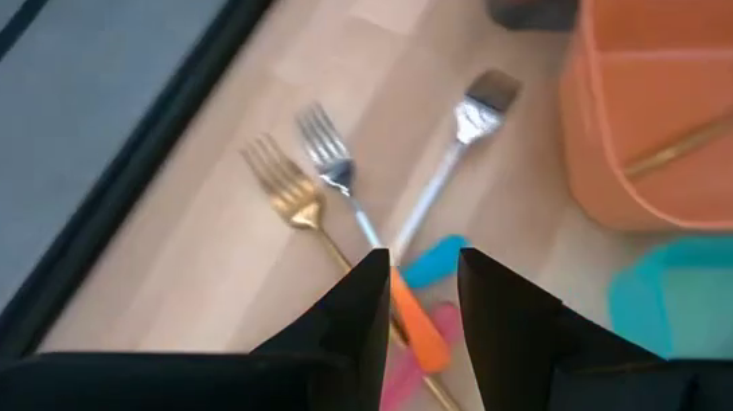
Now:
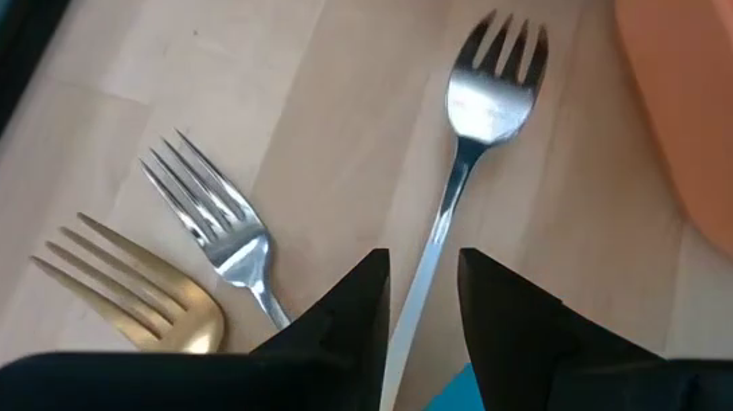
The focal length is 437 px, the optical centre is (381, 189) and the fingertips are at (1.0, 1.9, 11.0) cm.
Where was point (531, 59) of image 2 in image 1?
[506, 98]
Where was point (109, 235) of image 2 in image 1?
[274, 147]
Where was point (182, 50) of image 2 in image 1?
[319, 59]
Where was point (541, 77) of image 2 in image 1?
[508, 108]
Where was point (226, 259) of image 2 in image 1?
[327, 172]
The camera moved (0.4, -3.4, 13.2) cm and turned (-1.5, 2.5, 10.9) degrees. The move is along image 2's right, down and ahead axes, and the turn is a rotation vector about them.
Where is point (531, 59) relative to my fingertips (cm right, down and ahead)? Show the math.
Match in image 1: (506, 98)
Lens distortion: small
Corrected for the turn = (506, 98) rotated by (1.5, -2.5, -10.9) degrees = (466, 67)
Shift in x = 466 - 531 = -65 px
Pixels from centre = 466 - 381 = 85 px
Depth = (focal length × move right - pixels from centre × move ahead) / shift = (437 × 0.4 - 85 × 13.2) / (-65) = (174.8 - 1122) / (-65) = -947.2 / (-65) = 14.6 cm
Right of the camera = (x - centre x) × depth / focal length = (531 - 381) × 14.6 / 437 = 5.0 cm
Down from the camera = (y - centre y) × depth / focal length = (59 - 189) × 14.6 / 437 = -4.3 cm
From the fingertips = (right, down, depth) - fingertips = (5.0, -4.3, 14.6) - (1.0, 1.9, 11.0) = (4.0, -6.2, 3.6) cm
Between the fingers? no
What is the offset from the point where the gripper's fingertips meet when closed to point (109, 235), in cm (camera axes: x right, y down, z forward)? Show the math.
Match in image 1: (274, 147)
Lens distortion: small
Corrected for the turn = (274, 147) rotated by (1.5, -2.5, -10.9) degrees = (246, 158)
Shift in x = 246 - 109 = 137 px
Pixels from centre = 246 - 381 = -135 px
Depth = (focal length × move right - pixels from centre × move ahead) / shift = (437 × 0.4 - (-135) × 13.2) / 137 = (174.8 - (-1782)) / 137 = 1956.8 / 137 = 14.3 cm
Right of the camera = (x - centre x) × depth / focal length = (109 - 381) × 14.3 / 437 = -8.9 cm
Down from the camera = (y - centre y) × depth / focal length = (235 - 189) × 14.3 / 437 = 1.5 cm
From the fingertips = (right, down, depth) - fingertips = (-8.9, 1.5, 14.3) - (1.0, 1.9, 11.0) = (-9.9, -0.4, 3.3) cm
Between the fingers? no
